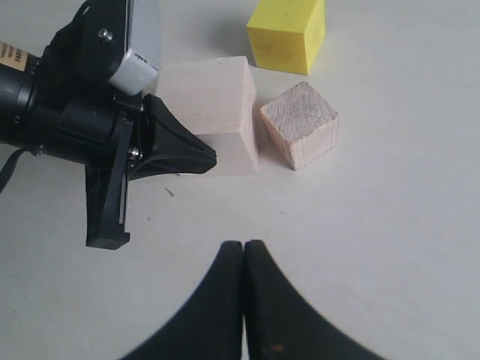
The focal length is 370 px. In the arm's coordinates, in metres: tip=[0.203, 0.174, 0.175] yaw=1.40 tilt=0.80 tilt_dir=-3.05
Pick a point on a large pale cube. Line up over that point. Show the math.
Large pale cube: pixel (206, 93)
Going straight down, the gripper lands at: (298, 303)
Offset right in the image ~ -0.063 m
Offset up in the image ~ 0.164 m
Image right, in the arm's axes = (cos(yaw), sin(yaw)) = (cos(1.40), sin(1.40)) = (0.170, 0.985)
Image up, in the arm's axes = (-sin(yaw), cos(yaw)) = (-0.985, 0.170)
Move = offset right * image right + offset up * image up = -0.063 * (0.170, 0.985) + 0.164 * (-0.985, 0.170) = (-0.172, -0.034) m
Target = tip + move = (0.203, 0.174) + (-0.172, -0.034) = (0.031, 0.140) m
Distance to move = sqrt((-0.172)**2 + (-0.034)**2) = 0.175 m
Lined up before the move (within 0.02 m)? 0.175 >= 0.02, so no
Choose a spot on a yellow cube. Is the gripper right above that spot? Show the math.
Yellow cube: pixel (285, 34)
Going straight down, the gripper lands at: (298, 303)
Offset right in the image ~ 0.003 m
Offset up in the image ~ 0.239 m
Image right, in the arm's axes = (cos(yaw), sin(yaw)) = (cos(1.40), sin(1.40)) = (0.170, 0.985)
Image up, in the arm's axes = (-sin(yaw), cos(yaw)) = (-0.985, 0.170)
Move = offset right * image right + offset up * image up = 0.003 * (0.170, 0.985) + 0.239 * (-0.985, 0.170) = (-0.235, 0.044) m
Target = tip + move = (0.203, 0.174) + (-0.235, 0.044) = (-0.032, 0.218) m
Distance to move = sqrt((-0.235)**2 + 0.044**2) = 0.239 m
Lined up (within 0.02 m)? 0.239 >= 0.02, so no
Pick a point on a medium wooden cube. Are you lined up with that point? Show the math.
Medium wooden cube: pixel (300, 124)
Going straight down, the gripper lands at: (298, 303)
Offset right in the image ~ 0.012 m
Offset up in the image ~ 0.140 m
Image right, in the arm's axes = (cos(yaw), sin(yaw)) = (cos(1.40), sin(1.40)) = (0.170, 0.985)
Image up, in the arm's axes = (-sin(yaw), cos(yaw)) = (-0.985, 0.170)
Move = offset right * image right + offset up * image up = 0.012 * (0.170, 0.985) + 0.140 * (-0.985, 0.170) = (-0.136, 0.036) m
Target = tip + move = (0.203, 0.174) + (-0.136, 0.036) = (0.067, 0.210) m
Distance to move = sqrt((-0.136)**2 + 0.036**2) = 0.141 m
Lined up (within 0.02 m)? 0.141 >= 0.02, so no
